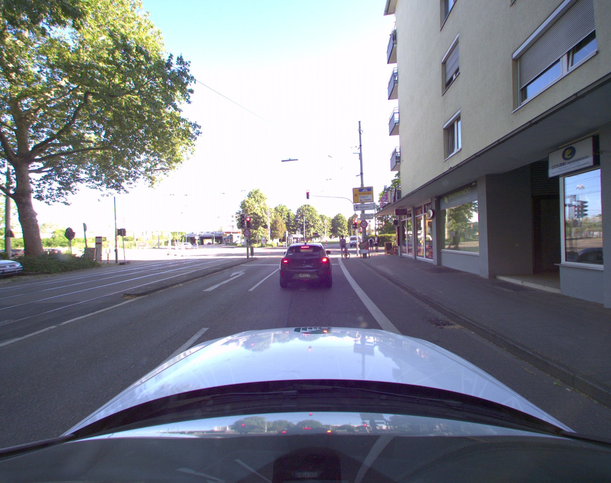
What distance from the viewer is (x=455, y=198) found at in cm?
909

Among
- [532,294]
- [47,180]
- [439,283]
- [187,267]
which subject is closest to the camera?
[532,294]

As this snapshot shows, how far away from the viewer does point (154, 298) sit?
20.2 ft

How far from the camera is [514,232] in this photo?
697cm

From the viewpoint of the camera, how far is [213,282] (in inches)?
328

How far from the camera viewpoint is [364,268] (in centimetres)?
1170

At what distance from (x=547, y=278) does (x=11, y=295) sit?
15604mm

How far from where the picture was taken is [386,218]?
40.2 meters

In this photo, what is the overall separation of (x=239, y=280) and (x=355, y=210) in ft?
37.5

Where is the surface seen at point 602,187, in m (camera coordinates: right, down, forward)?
(5.13, -0.91, 4.01)

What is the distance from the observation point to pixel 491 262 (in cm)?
704

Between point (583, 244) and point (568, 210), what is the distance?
31.5 inches

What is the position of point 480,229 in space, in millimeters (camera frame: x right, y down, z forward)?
(5492, -332, 7364)

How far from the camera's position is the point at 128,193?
21548 millimetres

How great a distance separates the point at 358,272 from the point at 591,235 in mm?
6889

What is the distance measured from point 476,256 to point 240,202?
5888cm

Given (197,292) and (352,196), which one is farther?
(352,196)

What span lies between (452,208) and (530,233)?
3.78m

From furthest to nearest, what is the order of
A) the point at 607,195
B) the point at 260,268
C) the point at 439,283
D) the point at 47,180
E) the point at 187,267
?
the point at 47,180 > the point at 187,267 > the point at 260,268 > the point at 439,283 > the point at 607,195

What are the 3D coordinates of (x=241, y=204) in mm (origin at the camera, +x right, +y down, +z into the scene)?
(-17392, -9015, 58029)

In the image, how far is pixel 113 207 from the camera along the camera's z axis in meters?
19.2

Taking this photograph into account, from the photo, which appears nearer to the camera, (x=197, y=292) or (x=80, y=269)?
(x=197, y=292)

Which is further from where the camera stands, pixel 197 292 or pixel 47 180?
pixel 47 180
